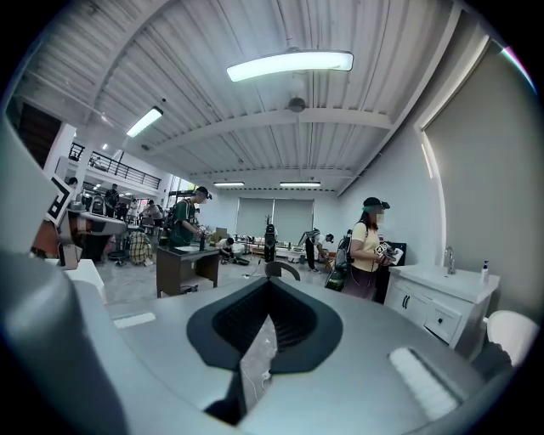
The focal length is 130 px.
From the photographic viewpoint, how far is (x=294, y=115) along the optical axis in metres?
1.568

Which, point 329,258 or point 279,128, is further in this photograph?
point 329,258

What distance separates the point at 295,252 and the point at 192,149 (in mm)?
4798

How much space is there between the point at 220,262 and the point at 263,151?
331.5cm

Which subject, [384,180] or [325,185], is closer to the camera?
[384,180]

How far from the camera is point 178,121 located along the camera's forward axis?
5.842ft

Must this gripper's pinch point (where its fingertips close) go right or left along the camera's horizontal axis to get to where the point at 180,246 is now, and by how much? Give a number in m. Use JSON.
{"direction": "left", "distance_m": 1.265}

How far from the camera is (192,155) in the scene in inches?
119.20

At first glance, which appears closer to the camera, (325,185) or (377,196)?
(377,196)

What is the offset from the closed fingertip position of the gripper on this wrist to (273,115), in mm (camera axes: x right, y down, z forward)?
(62, -1564, 1542)

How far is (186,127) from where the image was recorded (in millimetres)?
2000

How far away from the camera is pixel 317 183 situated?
345.1 cm

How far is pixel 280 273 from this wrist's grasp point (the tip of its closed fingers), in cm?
184.5

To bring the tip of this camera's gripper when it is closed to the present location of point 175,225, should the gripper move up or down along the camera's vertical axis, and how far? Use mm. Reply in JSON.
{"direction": "down", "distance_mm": 98}

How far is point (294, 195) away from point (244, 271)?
130.58 inches

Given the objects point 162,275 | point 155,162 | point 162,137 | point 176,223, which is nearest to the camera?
point 162,275

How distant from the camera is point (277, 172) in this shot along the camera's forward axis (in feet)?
11.919

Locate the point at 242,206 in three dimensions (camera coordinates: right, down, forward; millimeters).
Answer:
(-1169, -398, 5486)

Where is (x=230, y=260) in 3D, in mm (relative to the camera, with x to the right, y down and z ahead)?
(-1224, 1429, 3833)

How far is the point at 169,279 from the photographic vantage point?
119.4 centimetres

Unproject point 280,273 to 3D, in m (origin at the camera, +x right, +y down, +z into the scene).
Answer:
(0.151, 0.854, 1.760)

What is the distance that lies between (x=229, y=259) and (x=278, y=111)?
13.064ft

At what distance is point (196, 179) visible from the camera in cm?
444.7

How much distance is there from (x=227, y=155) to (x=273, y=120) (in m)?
1.803

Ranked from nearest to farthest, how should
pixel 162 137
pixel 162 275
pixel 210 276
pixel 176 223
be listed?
pixel 162 275, pixel 176 223, pixel 210 276, pixel 162 137

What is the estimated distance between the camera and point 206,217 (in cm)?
576.8

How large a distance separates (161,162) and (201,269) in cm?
380.4
